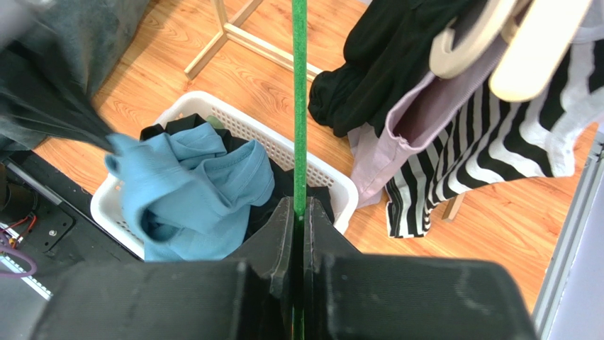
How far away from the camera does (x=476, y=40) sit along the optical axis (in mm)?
165

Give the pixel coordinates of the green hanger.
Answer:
(300, 106)

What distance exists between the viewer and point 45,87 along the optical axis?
0.690 ft

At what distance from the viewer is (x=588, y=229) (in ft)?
1.969

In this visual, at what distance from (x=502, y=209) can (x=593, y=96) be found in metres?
0.445

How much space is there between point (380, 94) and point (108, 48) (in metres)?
0.561

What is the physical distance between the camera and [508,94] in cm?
16.9

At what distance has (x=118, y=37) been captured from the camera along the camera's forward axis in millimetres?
619

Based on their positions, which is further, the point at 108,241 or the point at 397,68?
the point at 108,241

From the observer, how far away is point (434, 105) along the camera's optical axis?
0.923 ft

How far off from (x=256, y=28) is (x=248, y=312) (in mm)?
754

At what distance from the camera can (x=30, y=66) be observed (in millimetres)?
195

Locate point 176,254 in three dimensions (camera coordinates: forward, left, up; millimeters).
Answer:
(422, 169, -121)

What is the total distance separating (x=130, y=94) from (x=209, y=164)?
0.352 meters

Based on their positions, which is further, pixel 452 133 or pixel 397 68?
pixel 452 133

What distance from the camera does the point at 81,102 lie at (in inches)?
9.32

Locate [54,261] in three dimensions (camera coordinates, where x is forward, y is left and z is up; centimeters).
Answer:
(52.0, 41.9, -16.2)

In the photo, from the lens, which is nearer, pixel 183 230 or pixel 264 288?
pixel 264 288
